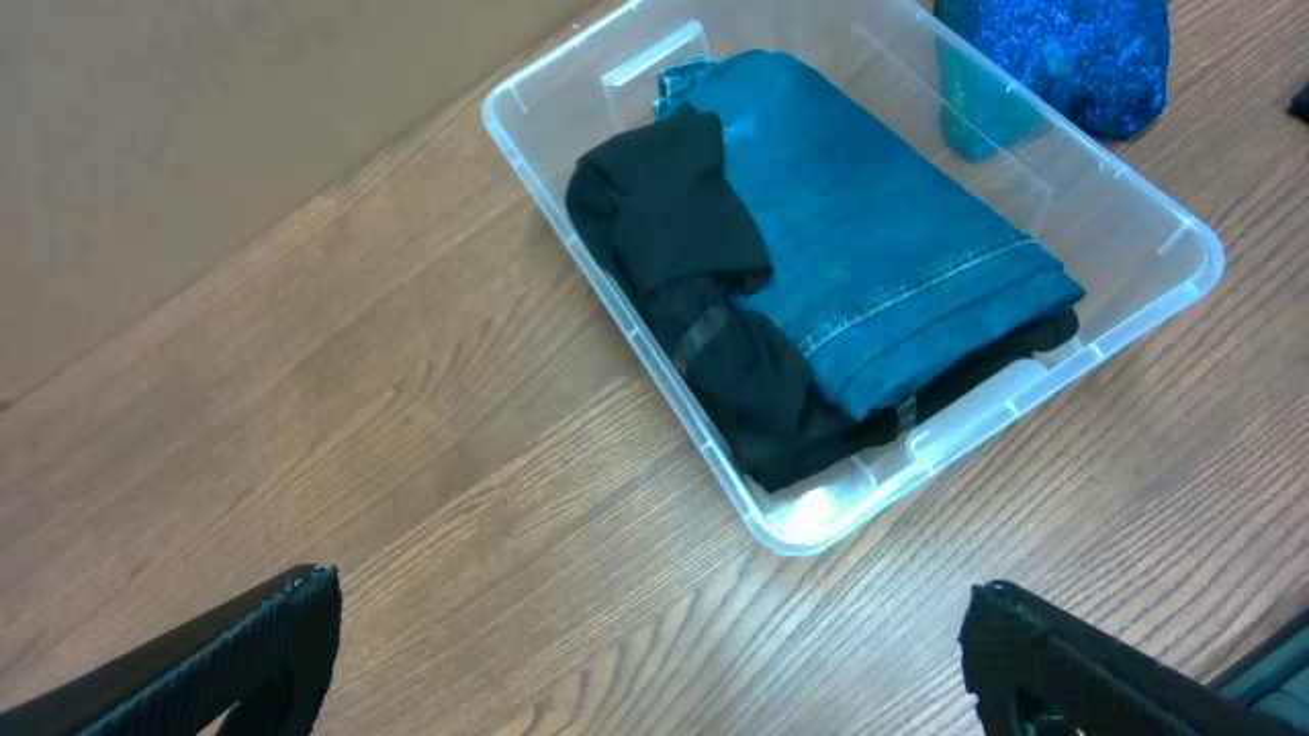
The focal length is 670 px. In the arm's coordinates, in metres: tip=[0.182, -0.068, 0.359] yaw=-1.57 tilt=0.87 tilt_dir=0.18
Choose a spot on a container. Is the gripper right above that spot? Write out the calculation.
Container: pixel (1138, 252)
Going straight down, the gripper lands at: (772, 639)
Gap right in the image ≈ 0.217 m
Gap up in the image ≈ 0.198 m
Image right, in the arm's axes = (cos(yaw), sin(yaw)) = (cos(-1.57), sin(-1.57)) = (0.001, -1.000)
Image up, in the arm's axes = (-sin(yaw), cos(yaw)) = (1.000, 0.001)
Move = gap right × image right + gap up × image up = 0.217 × (0.001, -1.000) + 0.198 × (1.000, 0.001) = (0.198, -0.217) m
New position = tip + move = (0.182, -0.068) + (0.198, -0.217) = (0.380, -0.285) m
Distance to move = √(0.198² + (-0.217)²) = 0.294 m
Lined up (within 0.02 m)? 0.294 ≥ 0.02, so no
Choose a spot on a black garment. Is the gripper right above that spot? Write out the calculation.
Black garment: pixel (657, 211)
Going straight down, the gripper lands at: (772, 639)
Gap right in the image ≈ -0.051 m
Gap up in the image ≈ 0.246 m
Image right, in the arm's axes = (cos(yaw), sin(yaw)) = (cos(-1.57), sin(-1.57)) = (0.001, -1.000)
Image up, in the arm's axes = (-sin(yaw), cos(yaw)) = (1.000, 0.001)
Move = gap right × image right + gap up × image up = -0.051 × (0.001, -1.000) + 0.246 × (1.000, 0.001) = (0.246, 0.051) m
New position = tip + move = (0.182, -0.068) + (0.246, 0.051) = (0.428, -0.017) m
Distance to move = √(0.246² + 0.051²) = 0.251 m
Lined up (within 0.02 m)? 0.251 ≥ 0.02, so no
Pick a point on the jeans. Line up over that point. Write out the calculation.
Jeans: pixel (911, 277)
Going straight down, the gripper lands at: (772, 639)
Gap right in the image ≈ 0.097 m
Gap up in the image ≈ 0.198 m
Image right, in the arm's axes = (cos(yaw), sin(yaw)) = (cos(-1.57), sin(-1.57)) = (0.001, -1.000)
Image up, in the arm's axes = (-sin(yaw), cos(yaw)) = (1.000, 0.001)
Move = gap right × image right + gap up × image up = 0.097 × (0.001, -1.000) + 0.198 × (1.000, 0.001) = (0.198, -0.097) m
New position = tip + move = (0.182, -0.068) + (0.198, -0.097) = (0.380, -0.165) m
Distance to move = √(0.198² + (-0.097)²) = 0.220 m
Already lined up (within 0.02 m)? 0.220 ≥ 0.02, so no
